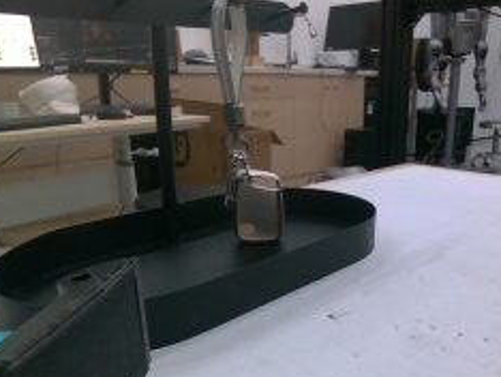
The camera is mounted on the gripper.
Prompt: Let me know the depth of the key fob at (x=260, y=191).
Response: That's 14.9 in.

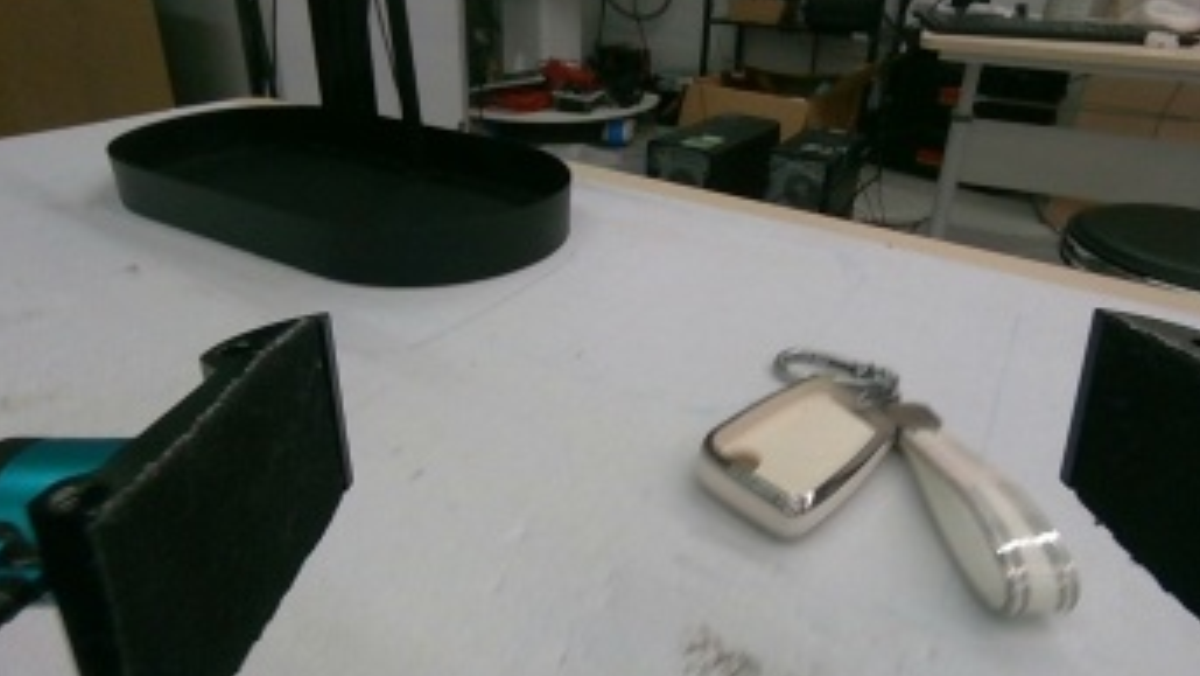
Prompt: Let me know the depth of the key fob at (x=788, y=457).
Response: That's 8.9 in.

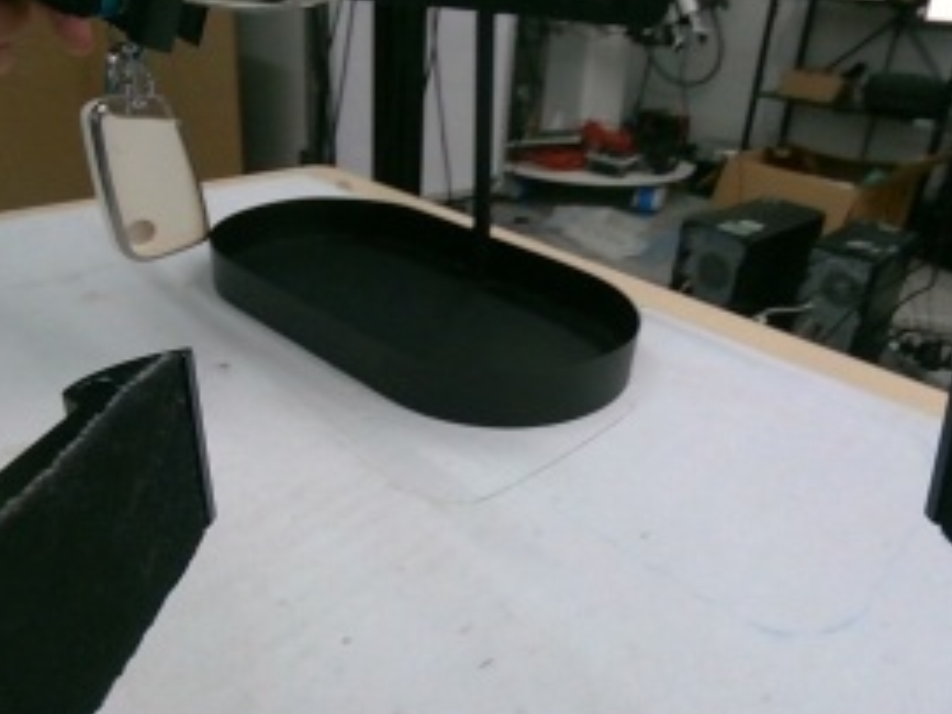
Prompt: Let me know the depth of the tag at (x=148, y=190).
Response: That's 12.0 in.

